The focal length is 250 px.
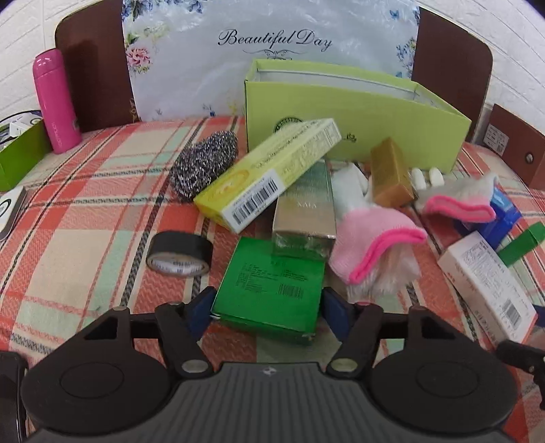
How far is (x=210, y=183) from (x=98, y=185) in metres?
0.15

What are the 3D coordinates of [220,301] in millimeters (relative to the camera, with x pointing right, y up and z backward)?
(-27, -40, -138)

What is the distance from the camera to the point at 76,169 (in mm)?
266

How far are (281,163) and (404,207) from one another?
0.14 meters

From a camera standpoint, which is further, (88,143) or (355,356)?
(88,143)

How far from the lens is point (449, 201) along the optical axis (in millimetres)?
163

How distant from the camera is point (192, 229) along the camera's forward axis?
0.659ft

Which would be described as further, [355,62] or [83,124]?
[83,124]

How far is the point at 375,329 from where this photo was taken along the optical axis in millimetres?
77

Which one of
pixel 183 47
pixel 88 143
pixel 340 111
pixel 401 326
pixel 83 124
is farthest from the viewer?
pixel 83 124

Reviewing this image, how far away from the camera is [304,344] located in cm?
13.7

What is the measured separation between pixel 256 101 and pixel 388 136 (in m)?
0.15

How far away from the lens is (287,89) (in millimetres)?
218

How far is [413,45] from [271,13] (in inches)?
9.55

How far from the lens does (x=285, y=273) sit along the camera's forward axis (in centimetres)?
15.2

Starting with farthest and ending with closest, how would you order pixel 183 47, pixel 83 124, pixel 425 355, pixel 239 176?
pixel 83 124 → pixel 183 47 → pixel 239 176 → pixel 425 355

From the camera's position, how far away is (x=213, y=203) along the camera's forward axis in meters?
0.17

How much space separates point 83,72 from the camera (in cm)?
29.6

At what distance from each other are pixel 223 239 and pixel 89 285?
115mm

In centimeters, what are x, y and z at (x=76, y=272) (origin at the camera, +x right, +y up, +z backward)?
(-15.7, -3.5, -16.1)

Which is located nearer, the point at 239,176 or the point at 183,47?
the point at 239,176

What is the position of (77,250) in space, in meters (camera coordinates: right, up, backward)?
(-0.169, -0.018, -0.176)

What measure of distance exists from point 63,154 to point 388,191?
0.47 metres
